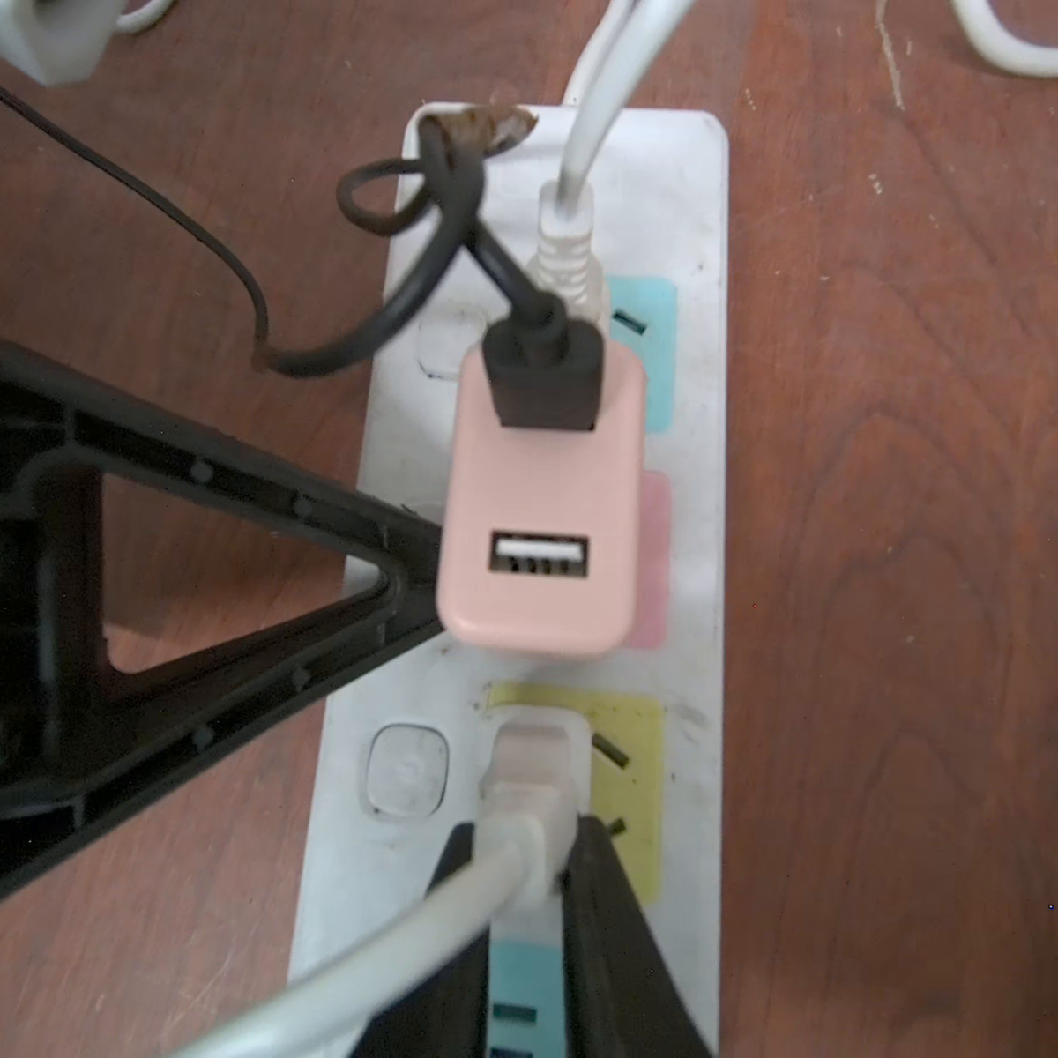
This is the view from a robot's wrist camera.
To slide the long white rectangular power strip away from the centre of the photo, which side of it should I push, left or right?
left
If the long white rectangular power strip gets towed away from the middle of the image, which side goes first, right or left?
right
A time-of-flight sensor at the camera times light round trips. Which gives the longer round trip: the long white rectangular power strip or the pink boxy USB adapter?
the long white rectangular power strip
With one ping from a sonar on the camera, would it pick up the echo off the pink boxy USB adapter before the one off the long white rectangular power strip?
yes
